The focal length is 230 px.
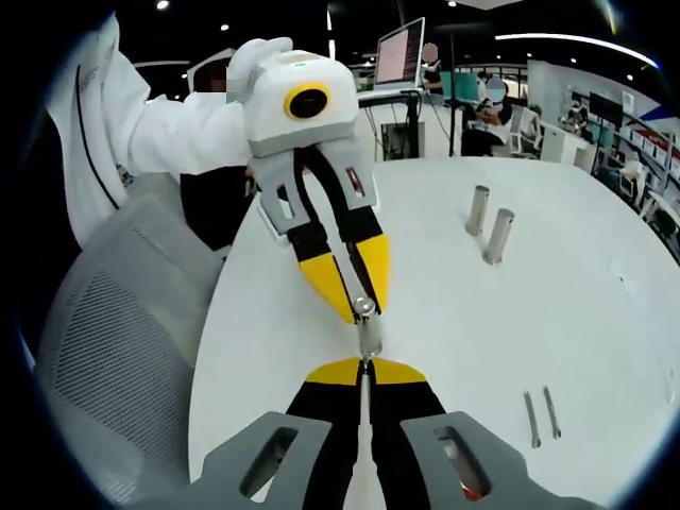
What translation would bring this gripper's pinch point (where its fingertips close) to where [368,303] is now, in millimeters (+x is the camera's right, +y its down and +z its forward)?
(5, -35, 11)

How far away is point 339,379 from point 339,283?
5.9 cm

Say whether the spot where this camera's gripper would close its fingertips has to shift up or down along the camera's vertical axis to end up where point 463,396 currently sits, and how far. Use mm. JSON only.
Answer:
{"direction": "down", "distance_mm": 42}

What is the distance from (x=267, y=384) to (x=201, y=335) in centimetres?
12.4

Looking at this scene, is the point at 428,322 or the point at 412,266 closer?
the point at 428,322

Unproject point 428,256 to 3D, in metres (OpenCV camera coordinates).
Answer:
(0.086, -0.004, 0.250)

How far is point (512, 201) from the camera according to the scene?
32.6 cm

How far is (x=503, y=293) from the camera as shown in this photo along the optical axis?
0.641ft

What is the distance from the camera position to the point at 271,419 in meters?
0.052

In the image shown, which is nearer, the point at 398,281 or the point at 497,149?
the point at 398,281

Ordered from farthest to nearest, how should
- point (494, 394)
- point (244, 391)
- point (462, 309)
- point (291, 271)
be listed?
point (291, 271) > point (462, 309) > point (244, 391) > point (494, 394)

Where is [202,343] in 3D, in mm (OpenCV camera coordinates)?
(-163, 90, 191)

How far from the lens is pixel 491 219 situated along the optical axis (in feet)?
0.957

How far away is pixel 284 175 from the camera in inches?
5.52

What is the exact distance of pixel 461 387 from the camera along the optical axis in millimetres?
139

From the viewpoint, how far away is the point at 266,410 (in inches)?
5.55

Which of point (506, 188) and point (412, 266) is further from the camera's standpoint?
point (506, 188)

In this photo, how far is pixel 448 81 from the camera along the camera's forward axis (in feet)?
3.938

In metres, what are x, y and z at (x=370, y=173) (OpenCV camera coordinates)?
(0.012, -0.061, 0.152)

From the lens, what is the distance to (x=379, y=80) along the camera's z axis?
2.089 feet

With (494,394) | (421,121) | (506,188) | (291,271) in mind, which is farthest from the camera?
(421,121)

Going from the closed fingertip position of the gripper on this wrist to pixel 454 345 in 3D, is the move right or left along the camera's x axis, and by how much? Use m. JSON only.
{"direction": "right", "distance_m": 0.081}

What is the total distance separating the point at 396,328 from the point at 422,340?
0.98 inches

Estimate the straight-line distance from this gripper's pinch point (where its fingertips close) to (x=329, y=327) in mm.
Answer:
76

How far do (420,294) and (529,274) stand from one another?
0.143 meters

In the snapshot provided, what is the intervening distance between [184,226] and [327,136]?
0.807 ft

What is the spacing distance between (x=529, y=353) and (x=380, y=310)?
0.149 meters
